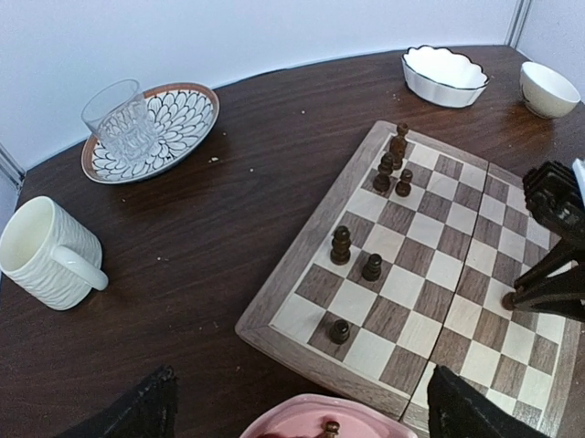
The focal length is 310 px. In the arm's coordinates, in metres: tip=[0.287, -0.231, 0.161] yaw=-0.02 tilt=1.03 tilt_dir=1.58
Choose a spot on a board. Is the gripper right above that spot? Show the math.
Board: at (453, 242)
Where the gripper would land: (310, 399)
Offset right in the image ≈ 0.130 m
Offset up in the image ≈ 0.126 m
Image right, in the arm's axes = (cos(yaw), sin(yaw)) = (cos(-0.02), sin(-0.02)) = (1.000, -0.020)
Image up, in the arm's axes = (-sin(yaw), cos(yaw)) = (0.020, 1.000)
Move = offset right × image right + offset up × image up = 0.130 × (1.000, -0.020) + 0.126 × (0.020, 1.000) = (0.133, 0.123) m
Target = tip + move = (0.287, -0.231) + (0.133, 0.123) = (0.420, -0.108) m
Length of the move = √(0.133² + 0.123²) = 0.181 m
Lined up (within 0.02 m)? 0.181 ≥ 0.02, so no
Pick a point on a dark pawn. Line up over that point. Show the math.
Dark pawn: at (372, 268)
Where the gripper would land: (310, 399)
Offset right in the image ≈ 0.046 m
Offset up in the image ≈ 0.094 m
Image right, in the arm's axes = (cos(yaw), sin(yaw)) = (cos(-0.02), sin(-0.02)) = (1.000, -0.020)
Image up, in the arm's axes = (-sin(yaw), cos(yaw)) = (0.020, 1.000)
Move = offset right × image right + offset up × image up = 0.046 × (1.000, -0.020) + 0.094 × (0.020, 1.000) = (0.048, 0.093) m
Target = tip + move = (0.287, -0.231) + (0.048, 0.093) = (0.335, -0.138) m
Length of the move = √(0.048² + 0.093²) = 0.105 m
Already lined up (within 0.02 m)? 0.105 ≥ 0.02, so no
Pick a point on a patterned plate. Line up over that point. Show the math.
Patterned plate: at (184, 109)
Where the gripper would land: (310, 399)
Offset right in the image ≈ -0.185 m
Offset up in the image ≈ 0.367 m
Image right, in the arm's axes = (cos(yaw), sin(yaw)) = (cos(-0.02), sin(-0.02)) = (1.000, -0.020)
Image up, in the arm's axes = (-sin(yaw), cos(yaw)) = (0.020, 1.000)
Move = offset right × image right + offset up × image up = -0.185 × (1.000, -0.020) + 0.367 × (0.020, 1.000) = (-0.178, 0.371) m
Target = tip + move = (0.287, -0.231) + (-0.178, 0.371) = (0.109, 0.140) m
Length of the move = √((-0.178)² + 0.371²) = 0.411 m
Already lined up (within 0.02 m)? 0.411 ≥ 0.02, so no
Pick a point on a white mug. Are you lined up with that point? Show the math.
White mug: at (49, 253)
Where the gripper would land: (310, 399)
Offset right in the image ≈ -0.237 m
Offset up in the image ≈ 0.092 m
Image right, in the arm's axes = (cos(yaw), sin(yaw)) = (cos(-0.02), sin(-0.02)) = (1.000, -0.020)
Image up, in the arm's axes = (-sin(yaw), cos(yaw)) = (0.020, 1.000)
Move = offset right × image right + offset up × image up = -0.237 × (1.000, -0.020) + 0.092 × (0.020, 1.000) = (-0.235, 0.097) m
Target = tip + move = (0.287, -0.231) + (-0.235, 0.097) = (0.052, -0.134) m
Length of the move = √((-0.235)² + 0.097²) = 0.254 m
Lined up (within 0.02 m)? 0.254 ≥ 0.02, so no
